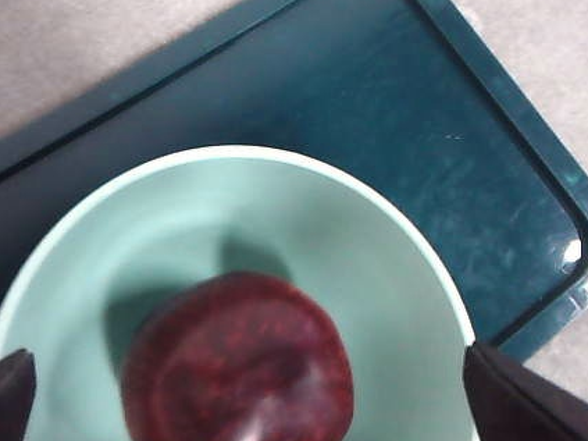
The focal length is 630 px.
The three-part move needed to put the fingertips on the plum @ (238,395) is 4 mm left, 24 mm down and 21 mm forward.
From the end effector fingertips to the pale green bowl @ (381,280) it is 68 mm.
